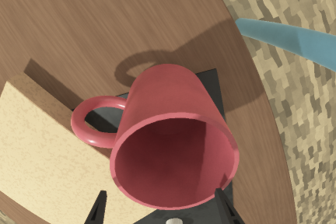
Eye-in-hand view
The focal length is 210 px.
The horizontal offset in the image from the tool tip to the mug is 0.01 meters right.
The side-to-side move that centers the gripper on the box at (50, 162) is 0.11 meters left.
